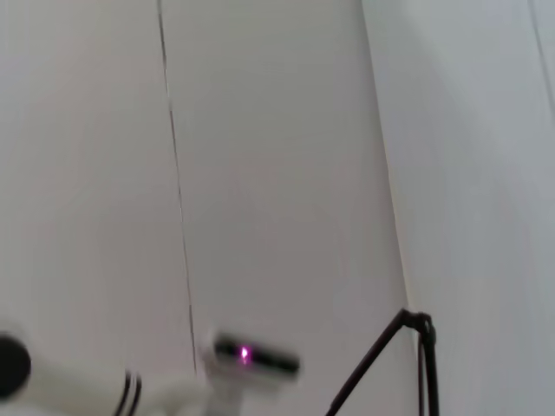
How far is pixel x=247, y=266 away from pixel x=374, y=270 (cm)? 23.3 cm
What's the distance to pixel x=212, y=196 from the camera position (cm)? 84.3 cm
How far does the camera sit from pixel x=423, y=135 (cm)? 89.2 cm
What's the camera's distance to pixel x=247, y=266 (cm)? 85.5 cm
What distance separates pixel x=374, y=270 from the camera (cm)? 93.1 cm
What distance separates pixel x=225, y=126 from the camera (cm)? 84.9 cm
